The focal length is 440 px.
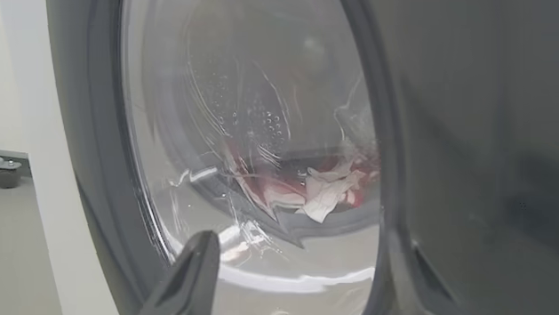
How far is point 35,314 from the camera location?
24.48 inches

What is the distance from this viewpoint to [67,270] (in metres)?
0.48

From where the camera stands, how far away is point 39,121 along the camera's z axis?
1.365ft

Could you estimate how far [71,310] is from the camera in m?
0.50

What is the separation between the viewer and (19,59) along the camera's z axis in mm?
393

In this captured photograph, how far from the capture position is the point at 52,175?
0.43m

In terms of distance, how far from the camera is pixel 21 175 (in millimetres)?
997

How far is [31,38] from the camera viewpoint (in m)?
0.39
